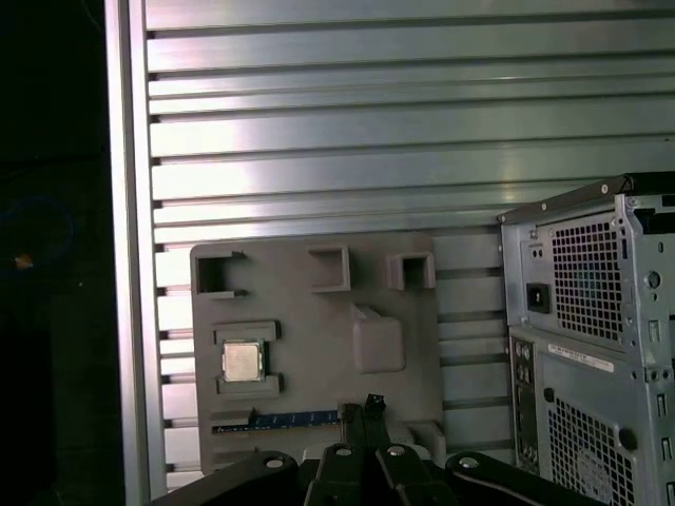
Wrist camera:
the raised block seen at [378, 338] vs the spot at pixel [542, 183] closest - the raised block seen at [378, 338]
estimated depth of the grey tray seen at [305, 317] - 37.6 cm
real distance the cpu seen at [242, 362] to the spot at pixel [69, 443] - 119.0 cm
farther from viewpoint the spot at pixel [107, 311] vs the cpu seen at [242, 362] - the spot at pixel [107, 311]
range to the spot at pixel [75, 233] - 122.3 cm
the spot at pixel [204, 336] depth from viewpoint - 37.3 cm
